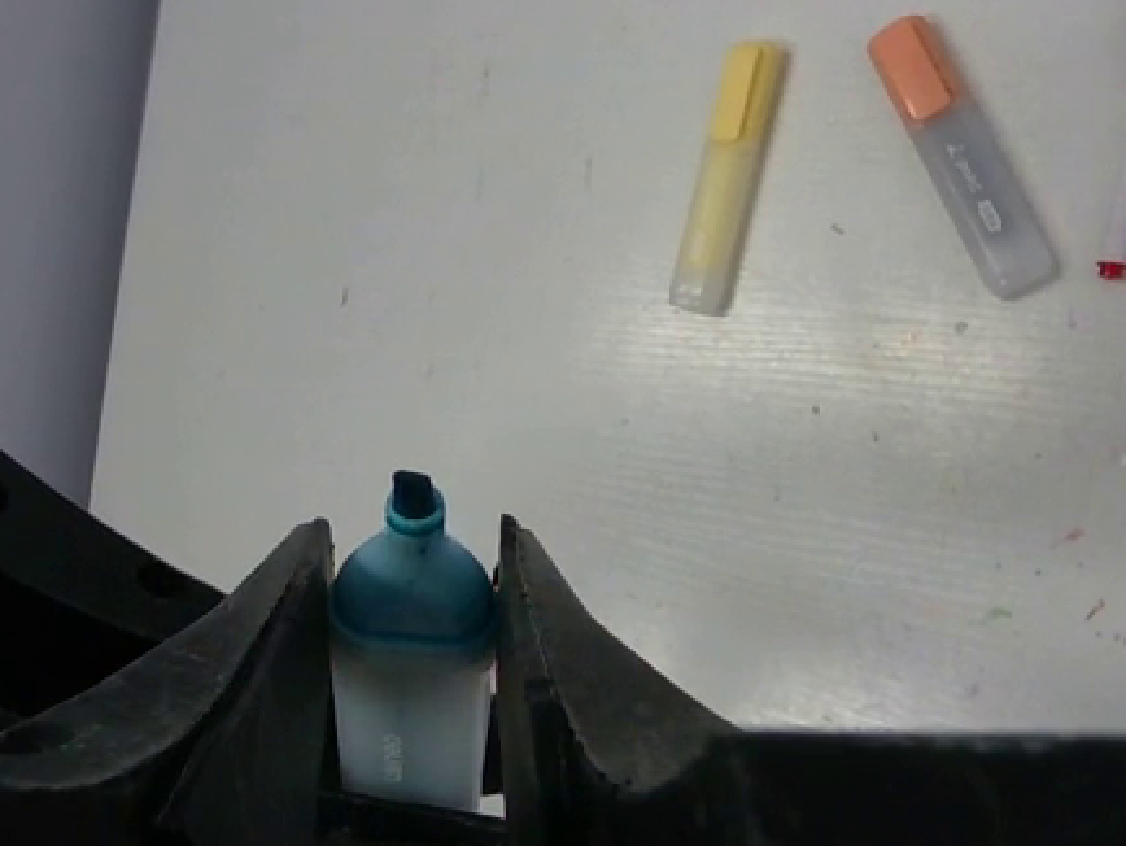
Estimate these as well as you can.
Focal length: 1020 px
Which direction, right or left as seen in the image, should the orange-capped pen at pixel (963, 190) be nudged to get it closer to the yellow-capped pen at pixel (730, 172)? Left
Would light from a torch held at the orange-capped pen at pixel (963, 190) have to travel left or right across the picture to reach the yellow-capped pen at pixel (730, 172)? Left
